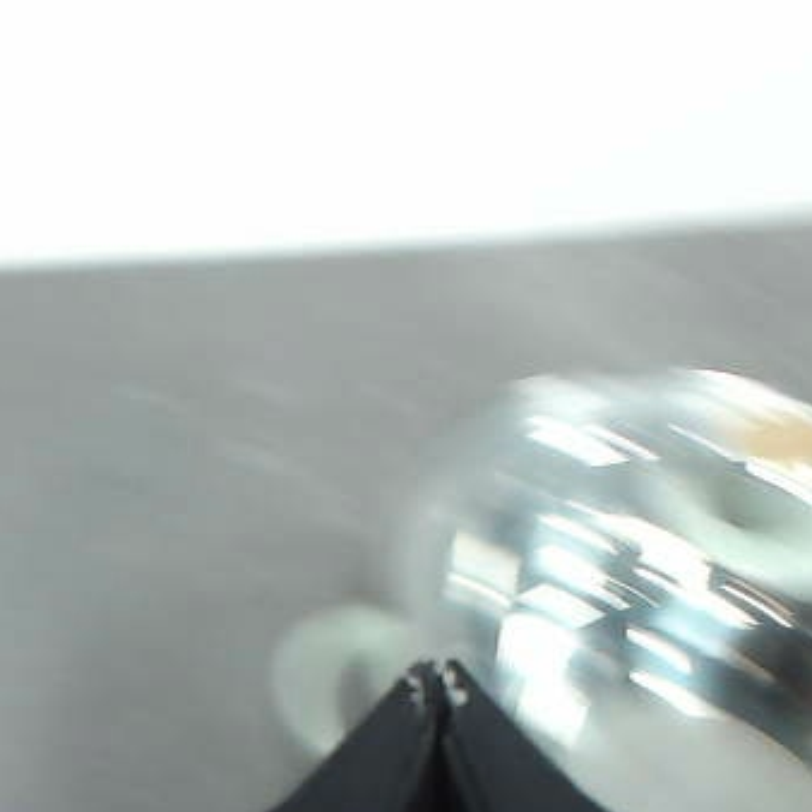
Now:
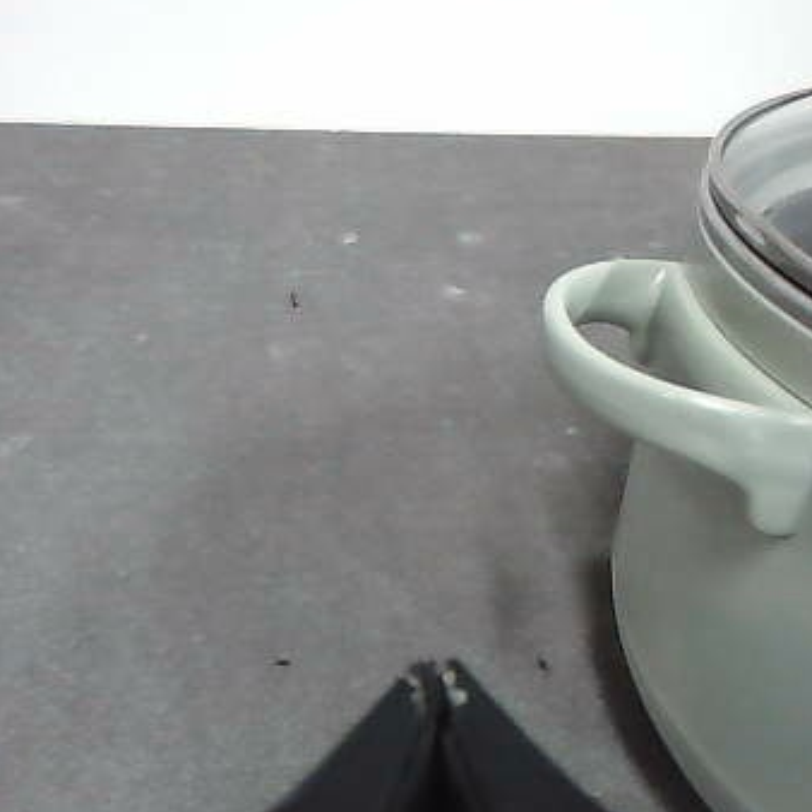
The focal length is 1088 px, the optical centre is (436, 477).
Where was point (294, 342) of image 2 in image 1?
[145, 536]
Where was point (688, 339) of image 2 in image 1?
hidden
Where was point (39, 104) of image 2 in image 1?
out of view
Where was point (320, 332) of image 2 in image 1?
[167, 523]
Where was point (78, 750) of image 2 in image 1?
out of view
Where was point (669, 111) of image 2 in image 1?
[457, 229]
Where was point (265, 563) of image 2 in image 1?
[140, 774]
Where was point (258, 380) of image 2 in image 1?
[119, 584]
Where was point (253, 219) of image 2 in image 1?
[99, 391]
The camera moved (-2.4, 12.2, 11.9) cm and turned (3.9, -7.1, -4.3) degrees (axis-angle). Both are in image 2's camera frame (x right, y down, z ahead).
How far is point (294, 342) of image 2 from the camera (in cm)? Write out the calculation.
Same point in image 1: (145, 536)
Lens distortion: small
Without the rotation = (145, 536) rotated by (-3.9, 7.1, 4.3) degrees = (278, 592)
Shift in y = 592 - 342 = 250 px
Pixels from centre = 592 - 477 = 115 px
Depth = (focal length * move down - pixels from centre * move ahead) / shift = (1088 * 12.2 - 115 * 11.9) / 250 = (13273.6 - 1368.5) / 250 = 11905.1 / 250 = 47.6 cm
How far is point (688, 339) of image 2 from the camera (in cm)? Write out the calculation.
Same point in image 1: hidden, so can't triangulate
Depth: about 22.1 cm
